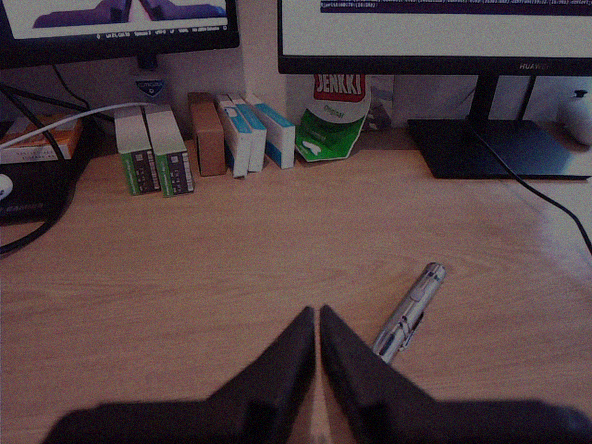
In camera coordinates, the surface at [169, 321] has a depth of 29.8 centimeters.
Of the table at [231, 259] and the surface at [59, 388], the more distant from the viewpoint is the table at [231, 259].
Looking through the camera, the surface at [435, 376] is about 26.2 centimeters away.
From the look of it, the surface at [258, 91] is 59.9 centimeters from the camera.
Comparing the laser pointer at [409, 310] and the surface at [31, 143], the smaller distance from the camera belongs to the laser pointer at [409, 310].
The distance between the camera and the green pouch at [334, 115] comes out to 56.2 centimeters.
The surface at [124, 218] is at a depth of 40.9 centimeters.
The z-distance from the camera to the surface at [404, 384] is 8.4 centimeters.
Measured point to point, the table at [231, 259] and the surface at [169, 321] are 7.9 centimeters apart.
